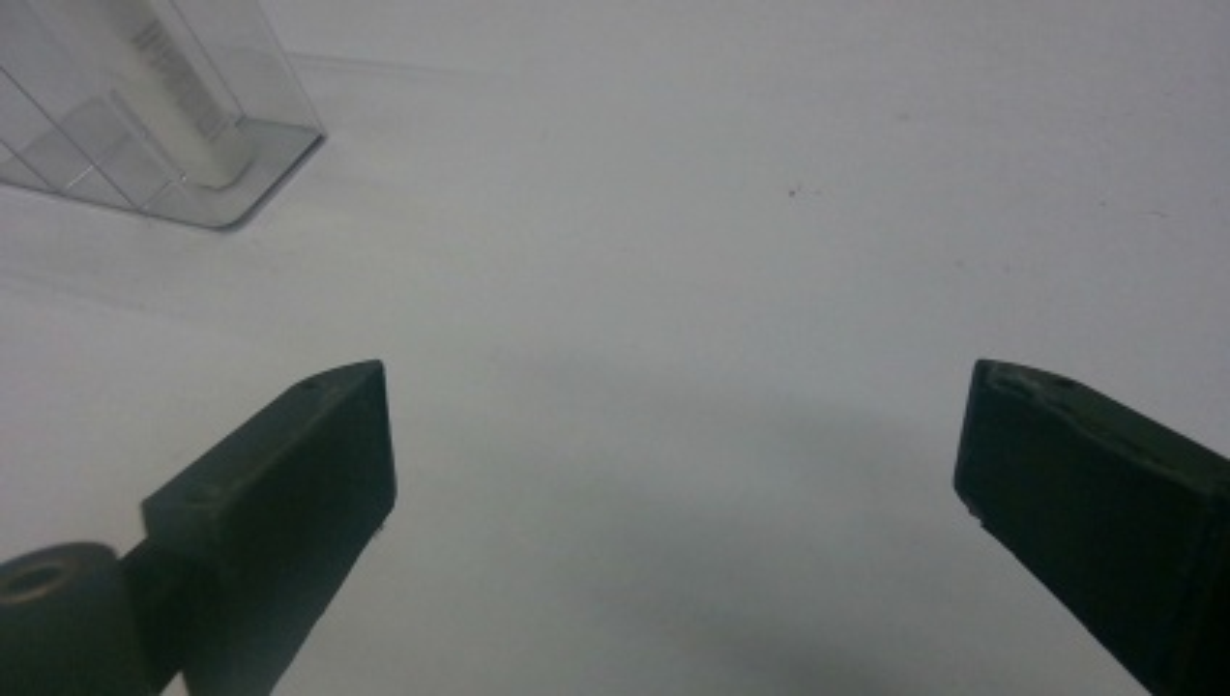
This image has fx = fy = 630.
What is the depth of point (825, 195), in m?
0.196
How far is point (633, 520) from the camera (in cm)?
14.1
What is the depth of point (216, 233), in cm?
21.6
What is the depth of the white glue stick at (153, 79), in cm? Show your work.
Physical size ≈ 2.3 cm
Edge pixels: (118, 106), (183, 58)
Apparent size = sqrt((183 - 118)^2 + (106 - 58)^2) = 81 px
Distance = focal length * physical size / apparent size = 630 * 2.3 / 81 = 17.9 cm
